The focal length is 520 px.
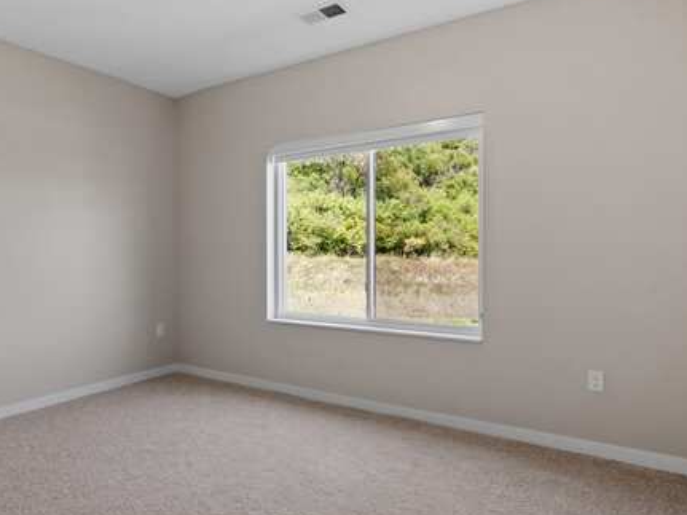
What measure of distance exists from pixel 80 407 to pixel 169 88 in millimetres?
2712

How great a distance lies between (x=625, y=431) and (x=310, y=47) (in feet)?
10.0

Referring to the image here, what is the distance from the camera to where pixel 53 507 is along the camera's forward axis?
2.19m

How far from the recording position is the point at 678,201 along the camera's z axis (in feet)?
8.84

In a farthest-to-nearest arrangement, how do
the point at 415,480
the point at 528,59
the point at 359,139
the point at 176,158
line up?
the point at 176,158, the point at 359,139, the point at 528,59, the point at 415,480

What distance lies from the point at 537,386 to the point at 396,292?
1106 millimetres

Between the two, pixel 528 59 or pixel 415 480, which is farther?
pixel 528 59

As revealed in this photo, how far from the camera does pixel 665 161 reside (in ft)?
8.92

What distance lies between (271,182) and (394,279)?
4.33 ft

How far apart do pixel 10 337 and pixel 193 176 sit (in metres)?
1.97

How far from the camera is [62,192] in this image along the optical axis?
377 cm

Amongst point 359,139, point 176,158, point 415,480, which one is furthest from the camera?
point 176,158

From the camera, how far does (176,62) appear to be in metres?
3.88

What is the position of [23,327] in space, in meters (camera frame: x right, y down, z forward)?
(-2.26, 0.49, 3.52)

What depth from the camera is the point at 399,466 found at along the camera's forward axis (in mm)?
2742

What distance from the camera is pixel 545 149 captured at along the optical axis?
303 cm

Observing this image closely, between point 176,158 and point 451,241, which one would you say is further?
point 176,158

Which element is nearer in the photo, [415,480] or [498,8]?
[415,480]

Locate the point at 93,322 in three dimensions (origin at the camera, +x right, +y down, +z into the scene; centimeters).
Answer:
(-199, 52, 400)

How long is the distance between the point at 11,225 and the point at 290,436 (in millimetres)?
2382

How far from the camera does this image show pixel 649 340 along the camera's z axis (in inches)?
109

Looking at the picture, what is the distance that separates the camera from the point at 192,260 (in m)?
4.62

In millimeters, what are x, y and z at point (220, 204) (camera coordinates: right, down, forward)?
(-1070, -456, 4440)
